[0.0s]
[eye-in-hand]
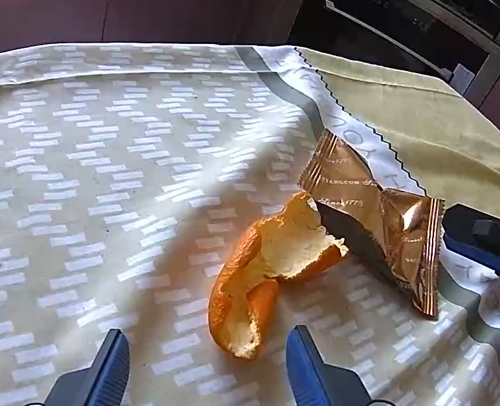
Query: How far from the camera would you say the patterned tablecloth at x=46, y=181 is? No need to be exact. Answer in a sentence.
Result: Along the camera's viewing axis, the patterned tablecloth at x=46, y=181 is 18 centimeters out.
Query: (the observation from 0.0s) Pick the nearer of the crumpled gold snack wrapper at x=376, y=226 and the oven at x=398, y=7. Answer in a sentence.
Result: Looking at the crumpled gold snack wrapper at x=376, y=226 and the oven at x=398, y=7, the camera sits closer to the crumpled gold snack wrapper.
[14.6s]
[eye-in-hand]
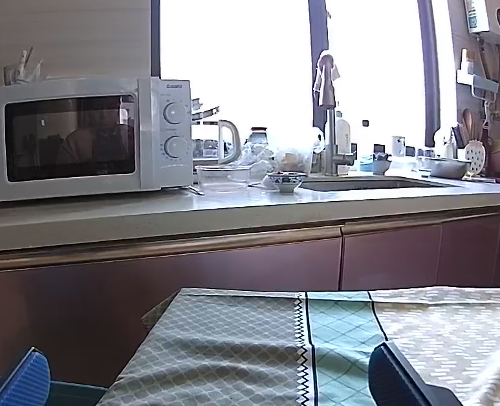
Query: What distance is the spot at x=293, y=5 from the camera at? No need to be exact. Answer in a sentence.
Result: The distance from the camera to the spot at x=293, y=5 is 149 centimeters.
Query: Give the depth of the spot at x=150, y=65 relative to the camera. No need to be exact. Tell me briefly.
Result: The spot at x=150, y=65 sits 117 centimeters from the camera.
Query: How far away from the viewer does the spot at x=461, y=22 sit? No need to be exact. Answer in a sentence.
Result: Measured from the camera, the spot at x=461, y=22 is 174 centimeters away.
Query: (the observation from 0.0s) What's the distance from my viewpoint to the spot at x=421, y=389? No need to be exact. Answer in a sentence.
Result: Seen from the camera, the spot at x=421, y=389 lies at a depth of 17 centimeters.
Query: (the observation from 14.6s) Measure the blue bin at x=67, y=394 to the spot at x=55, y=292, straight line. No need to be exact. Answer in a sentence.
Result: Between the blue bin at x=67, y=394 and the spot at x=55, y=292, the distance is 27 centimeters.
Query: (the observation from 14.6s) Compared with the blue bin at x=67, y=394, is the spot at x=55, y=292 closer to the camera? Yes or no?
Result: no
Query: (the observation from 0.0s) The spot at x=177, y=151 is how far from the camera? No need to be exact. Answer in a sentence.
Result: Along the camera's viewing axis, the spot at x=177, y=151 is 23 centimeters out.
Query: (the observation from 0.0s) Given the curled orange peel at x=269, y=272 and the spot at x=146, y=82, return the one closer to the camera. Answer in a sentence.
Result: Between the curled orange peel at x=269, y=272 and the spot at x=146, y=82, the one more in the foreground is the curled orange peel at x=269, y=272.
